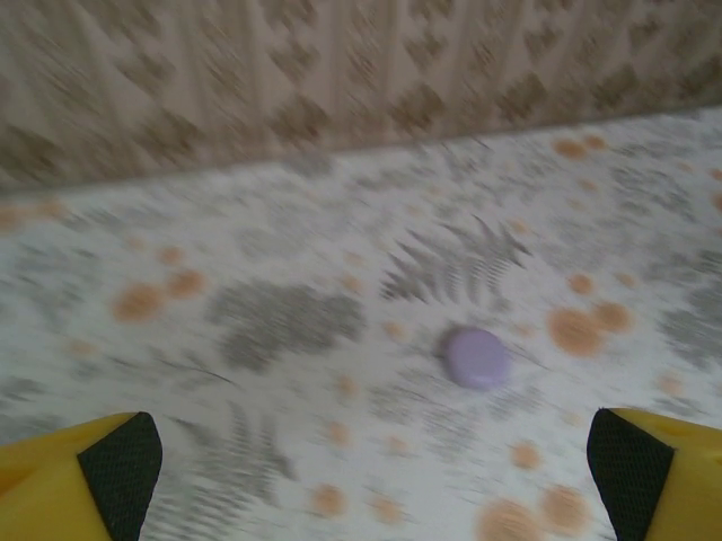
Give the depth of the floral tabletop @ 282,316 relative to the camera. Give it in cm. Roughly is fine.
Approximately 36 centimeters.
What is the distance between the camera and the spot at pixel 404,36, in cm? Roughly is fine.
Approximately 45 centimeters.
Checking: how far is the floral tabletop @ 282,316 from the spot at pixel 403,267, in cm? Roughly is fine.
Approximately 12 centimeters.
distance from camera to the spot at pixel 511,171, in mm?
Approximately 498 millimeters.
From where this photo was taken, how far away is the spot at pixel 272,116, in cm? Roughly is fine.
Approximately 49 centimeters.
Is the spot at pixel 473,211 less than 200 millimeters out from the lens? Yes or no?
No.
